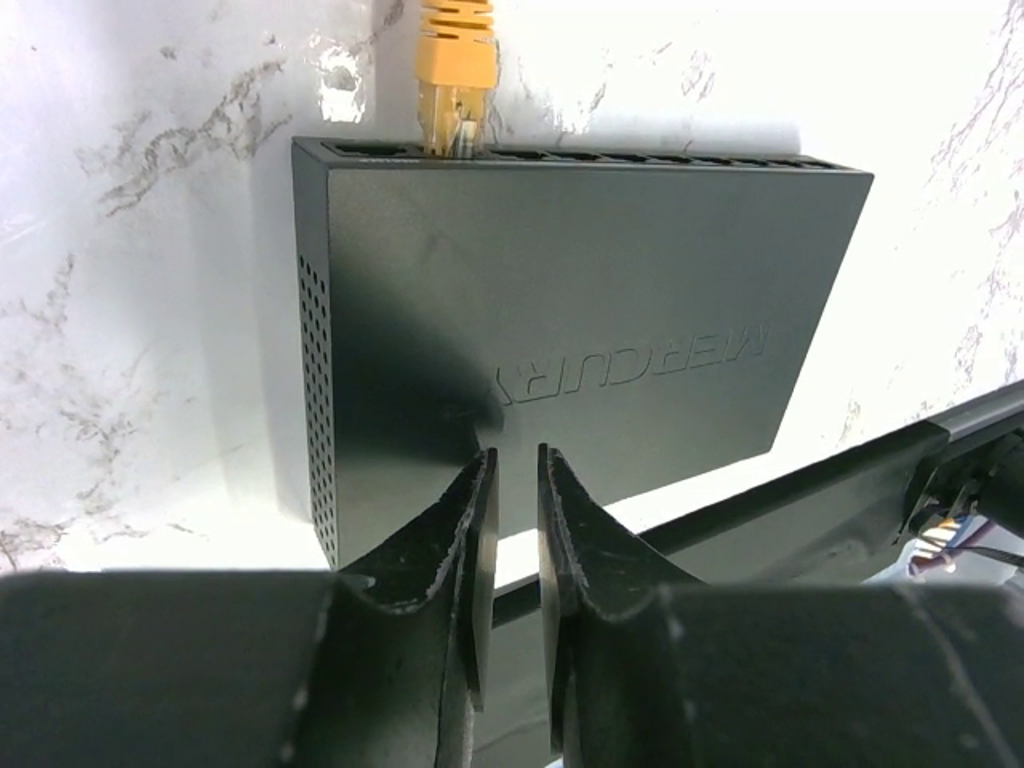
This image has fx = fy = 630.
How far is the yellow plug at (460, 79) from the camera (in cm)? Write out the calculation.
Real size ≈ 1.5 cm
Endpoints: (420, 79), (496, 79)
Apparent size = 496 − 420 = 76 px
Distance = focal length × real size / apparent size = 630 × 1.5 / 76 = 12.4 cm
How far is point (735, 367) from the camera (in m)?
0.190
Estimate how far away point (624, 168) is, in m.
0.137
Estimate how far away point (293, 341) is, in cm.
14.1
